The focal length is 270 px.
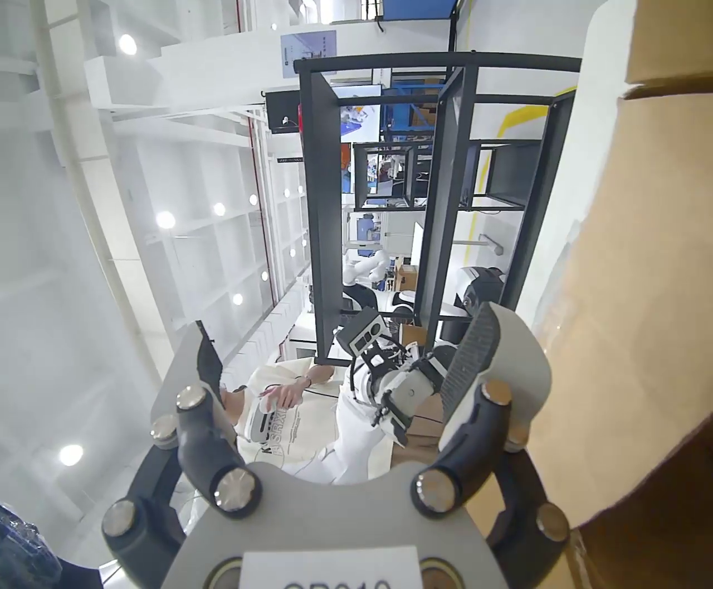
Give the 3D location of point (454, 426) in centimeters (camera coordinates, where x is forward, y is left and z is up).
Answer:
(7.4, -2.8, -3.8)

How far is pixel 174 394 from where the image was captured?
8.2 cm

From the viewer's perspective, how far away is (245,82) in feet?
9.14

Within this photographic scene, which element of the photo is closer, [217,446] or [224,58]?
[217,446]

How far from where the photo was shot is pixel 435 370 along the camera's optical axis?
1.057ft

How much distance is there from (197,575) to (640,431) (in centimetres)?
17.7

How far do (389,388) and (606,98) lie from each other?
0.49 metres

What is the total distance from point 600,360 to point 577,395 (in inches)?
1.16

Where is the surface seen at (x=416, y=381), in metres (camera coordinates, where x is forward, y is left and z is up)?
(0.333, -0.080, -0.114)

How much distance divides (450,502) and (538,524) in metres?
0.03

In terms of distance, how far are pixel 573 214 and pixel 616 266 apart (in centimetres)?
35.9

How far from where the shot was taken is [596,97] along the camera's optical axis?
1.157ft

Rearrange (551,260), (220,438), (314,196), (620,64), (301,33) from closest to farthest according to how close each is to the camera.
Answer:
(220,438)
(620,64)
(551,260)
(314,196)
(301,33)

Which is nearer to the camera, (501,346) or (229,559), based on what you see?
(229,559)

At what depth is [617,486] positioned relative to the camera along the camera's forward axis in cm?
12.4

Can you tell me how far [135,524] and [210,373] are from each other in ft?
0.15

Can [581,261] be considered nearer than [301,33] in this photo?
Yes

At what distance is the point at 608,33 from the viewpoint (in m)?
0.32

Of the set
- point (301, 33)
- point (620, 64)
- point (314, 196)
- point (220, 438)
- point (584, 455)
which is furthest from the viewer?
point (301, 33)

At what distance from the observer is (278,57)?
8.625ft

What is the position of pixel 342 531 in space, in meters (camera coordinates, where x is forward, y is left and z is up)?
(0.052, 0.002, -0.048)

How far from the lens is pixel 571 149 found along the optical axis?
415mm

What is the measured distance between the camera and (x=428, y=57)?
0.47m
